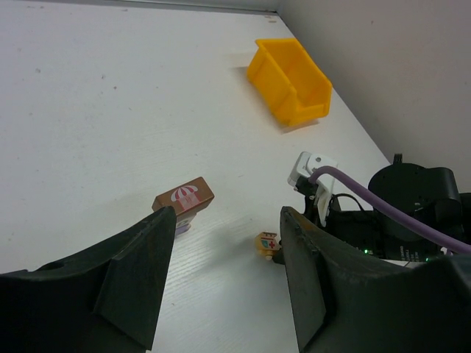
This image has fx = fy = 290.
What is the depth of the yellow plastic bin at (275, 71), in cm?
58.6
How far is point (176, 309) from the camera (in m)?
0.341
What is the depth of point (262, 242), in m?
0.415
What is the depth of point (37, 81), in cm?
40.9
